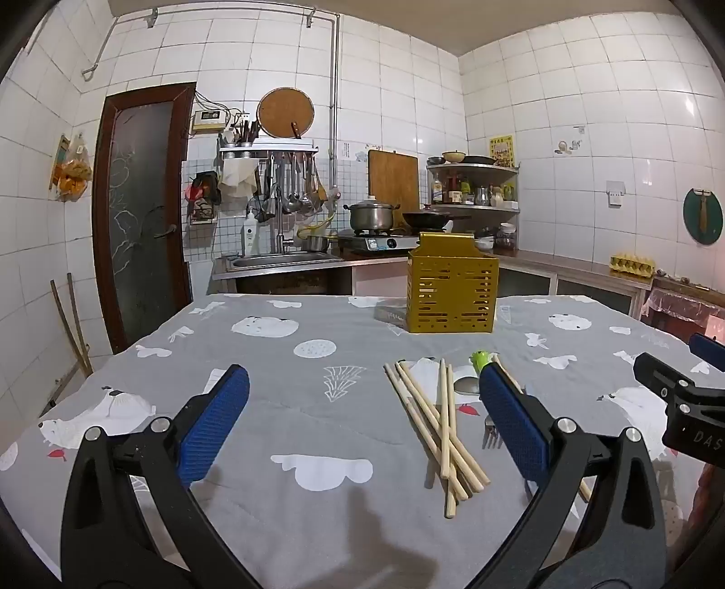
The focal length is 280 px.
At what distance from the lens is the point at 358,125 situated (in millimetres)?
1721

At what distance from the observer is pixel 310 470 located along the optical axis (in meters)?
0.181

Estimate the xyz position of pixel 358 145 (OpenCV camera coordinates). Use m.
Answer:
(-0.025, -0.985, 1.756)

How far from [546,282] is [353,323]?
4.251ft

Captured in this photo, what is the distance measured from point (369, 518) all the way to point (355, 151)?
1.947 m

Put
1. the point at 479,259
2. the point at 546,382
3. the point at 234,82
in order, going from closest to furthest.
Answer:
the point at 546,382, the point at 479,259, the point at 234,82

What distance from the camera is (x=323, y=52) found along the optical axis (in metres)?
1.459

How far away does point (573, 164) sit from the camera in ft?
4.629

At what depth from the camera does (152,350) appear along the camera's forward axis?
0.330 metres

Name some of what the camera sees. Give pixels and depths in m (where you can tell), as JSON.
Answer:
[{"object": "sink", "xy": [281, 261]}, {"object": "green-handled spoon", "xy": [471, 383], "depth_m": 0.300}, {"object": "dark door", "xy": [141, 218], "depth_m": 1.212}, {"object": "grey cloth", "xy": [317, 408], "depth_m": 0.263}, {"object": "yellow slotted utensil holder", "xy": [452, 290], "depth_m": 0.446}, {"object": "pot", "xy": [369, 218], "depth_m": 1.485}]

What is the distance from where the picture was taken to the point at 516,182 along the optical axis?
74.16 inches

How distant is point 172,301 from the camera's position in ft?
4.617

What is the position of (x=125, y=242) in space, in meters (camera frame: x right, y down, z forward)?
(-1.385, -0.272, 1.188)

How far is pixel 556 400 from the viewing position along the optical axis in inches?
9.54

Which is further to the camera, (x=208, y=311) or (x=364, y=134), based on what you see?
(x=364, y=134)

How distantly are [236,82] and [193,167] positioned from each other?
24.27 inches

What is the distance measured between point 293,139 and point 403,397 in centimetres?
167.6

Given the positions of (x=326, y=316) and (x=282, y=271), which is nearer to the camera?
(x=326, y=316)
